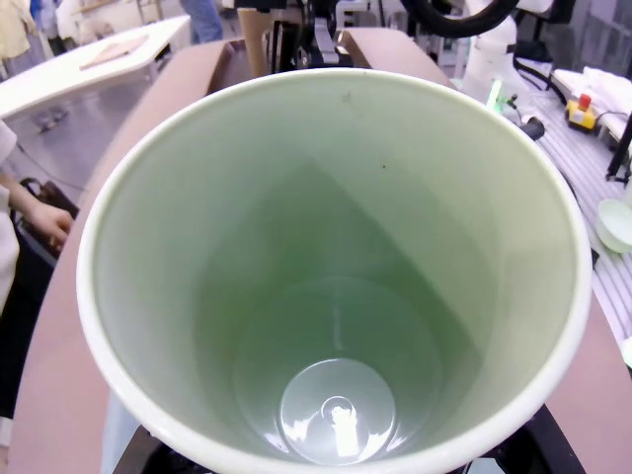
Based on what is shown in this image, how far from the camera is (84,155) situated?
2149 millimetres

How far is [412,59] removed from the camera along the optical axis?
672 mm

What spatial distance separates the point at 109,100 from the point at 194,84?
299.5 cm

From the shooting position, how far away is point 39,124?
101.30 inches

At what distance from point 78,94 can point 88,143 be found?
1.826 meters

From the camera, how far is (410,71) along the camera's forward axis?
62.7cm

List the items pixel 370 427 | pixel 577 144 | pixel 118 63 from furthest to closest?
pixel 118 63
pixel 577 144
pixel 370 427

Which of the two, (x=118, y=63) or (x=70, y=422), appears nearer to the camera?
(x=70, y=422)

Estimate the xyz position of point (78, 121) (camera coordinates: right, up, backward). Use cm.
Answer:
(-219.1, 121.8, -252.5)

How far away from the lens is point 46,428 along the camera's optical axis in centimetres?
22.1

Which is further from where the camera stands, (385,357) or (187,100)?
(187,100)

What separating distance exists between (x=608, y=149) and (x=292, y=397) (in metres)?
1.058

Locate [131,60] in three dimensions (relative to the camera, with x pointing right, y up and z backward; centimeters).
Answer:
(-57.0, 58.9, -85.0)

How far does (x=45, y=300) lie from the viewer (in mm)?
306

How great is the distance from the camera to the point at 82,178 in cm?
197.6

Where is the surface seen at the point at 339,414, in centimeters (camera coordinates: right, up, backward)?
(0.9, -8.2, -17.4)

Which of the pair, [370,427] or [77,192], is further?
[77,192]

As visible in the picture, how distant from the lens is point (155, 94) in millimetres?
601

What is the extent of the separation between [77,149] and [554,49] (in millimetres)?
4707

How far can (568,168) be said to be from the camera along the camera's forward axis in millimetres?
671

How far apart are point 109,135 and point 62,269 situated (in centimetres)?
256.9

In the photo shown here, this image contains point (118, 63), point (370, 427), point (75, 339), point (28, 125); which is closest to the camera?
point (370, 427)
